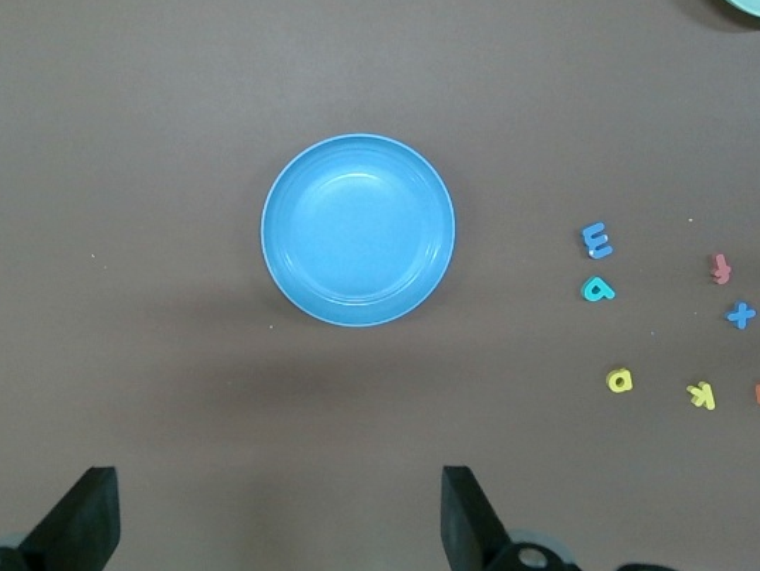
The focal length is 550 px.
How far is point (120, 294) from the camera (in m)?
0.593
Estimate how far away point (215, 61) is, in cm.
54.9
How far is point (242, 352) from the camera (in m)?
0.606
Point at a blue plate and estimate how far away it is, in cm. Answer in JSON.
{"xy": [358, 215], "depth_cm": 57.4}
